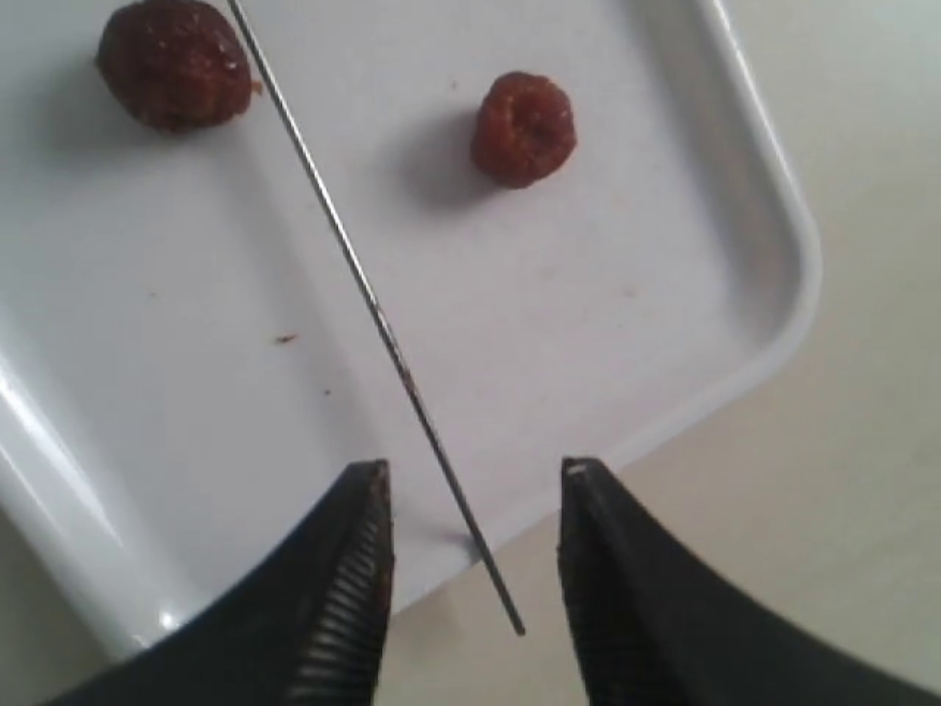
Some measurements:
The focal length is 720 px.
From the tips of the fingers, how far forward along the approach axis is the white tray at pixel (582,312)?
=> 7.4 cm
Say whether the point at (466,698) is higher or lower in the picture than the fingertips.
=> Lower
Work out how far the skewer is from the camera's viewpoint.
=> 17.4 cm
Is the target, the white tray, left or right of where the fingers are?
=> Right
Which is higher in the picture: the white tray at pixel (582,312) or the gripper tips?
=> The white tray at pixel (582,312)
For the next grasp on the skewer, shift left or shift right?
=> Left
